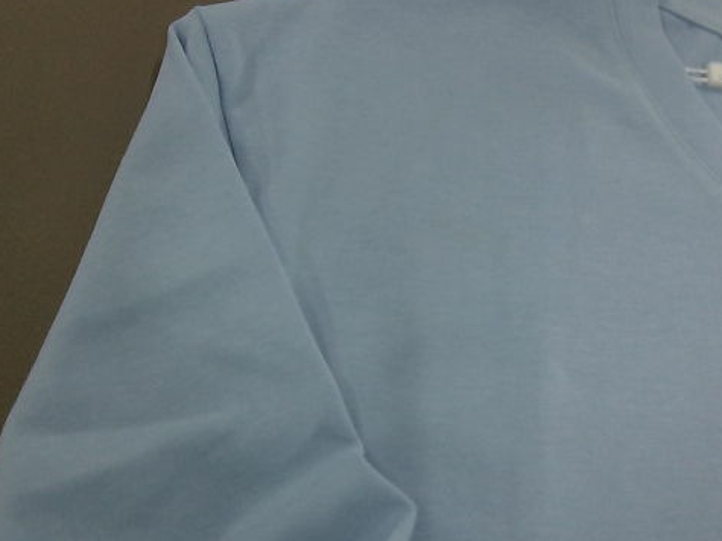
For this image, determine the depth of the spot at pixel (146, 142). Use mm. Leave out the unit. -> 217
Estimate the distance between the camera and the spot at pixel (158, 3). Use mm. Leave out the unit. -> 239
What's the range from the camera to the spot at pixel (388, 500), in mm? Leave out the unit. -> 181
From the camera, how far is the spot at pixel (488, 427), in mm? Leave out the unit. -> 193
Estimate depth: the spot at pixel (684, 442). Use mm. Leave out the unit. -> 197
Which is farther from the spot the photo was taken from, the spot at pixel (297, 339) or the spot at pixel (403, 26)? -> spot at pixel (403, 26)
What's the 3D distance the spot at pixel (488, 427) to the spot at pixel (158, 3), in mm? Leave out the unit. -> 175
